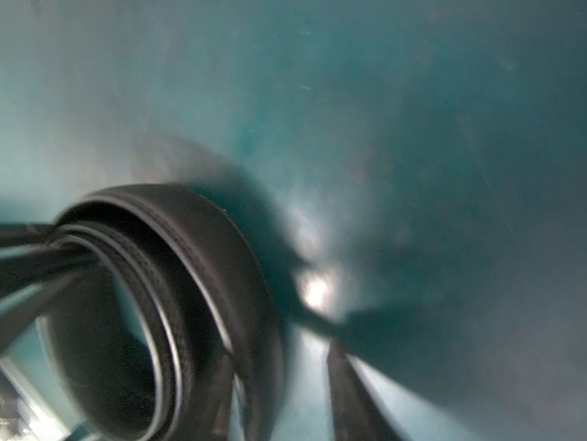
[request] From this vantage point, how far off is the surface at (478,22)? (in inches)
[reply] About 3.1 inches
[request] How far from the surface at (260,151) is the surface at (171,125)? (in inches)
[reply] About 2.1 inches
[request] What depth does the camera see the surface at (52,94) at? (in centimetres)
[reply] About 15.1 centimetres
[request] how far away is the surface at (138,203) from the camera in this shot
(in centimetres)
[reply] About 9.3 centimetres
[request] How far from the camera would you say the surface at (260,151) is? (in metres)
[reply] About 0.108 metres
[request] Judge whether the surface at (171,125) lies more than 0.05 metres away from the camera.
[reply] Yes
